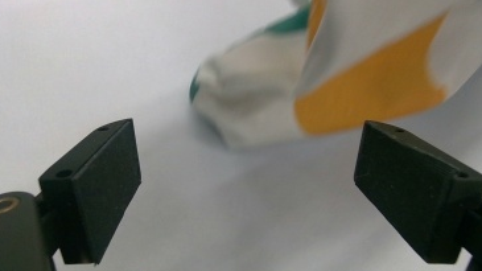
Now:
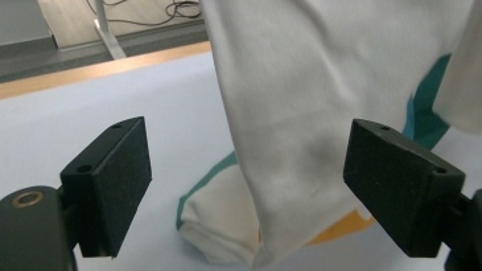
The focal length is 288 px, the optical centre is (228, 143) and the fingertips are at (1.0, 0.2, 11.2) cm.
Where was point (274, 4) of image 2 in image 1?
out of view
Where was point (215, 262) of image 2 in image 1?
[235, 144]
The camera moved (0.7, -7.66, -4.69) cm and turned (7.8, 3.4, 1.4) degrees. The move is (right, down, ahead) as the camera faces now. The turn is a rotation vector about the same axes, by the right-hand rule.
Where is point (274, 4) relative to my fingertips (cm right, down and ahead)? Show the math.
Match in image 1: out of view, so can't triangulate
Estimated depth: about 13.4 cm
Right of the camera = (x - centre x) * depth / focal length = (274 - 228) * 13.4 / 288 = 2.1 cm
Down from the camera = (y - centre y) * depth / focal length = (4 - 143) * 13.4 / 288 = -6.5 cm
Offset = (right, down, depth) - fingertips = (2.1, -6.5, 13.4) - (1.0, 0.2, 11.2) = (1.1, -6.7, 2.2) cm
If I closed now, would that point be between the fingertips? no
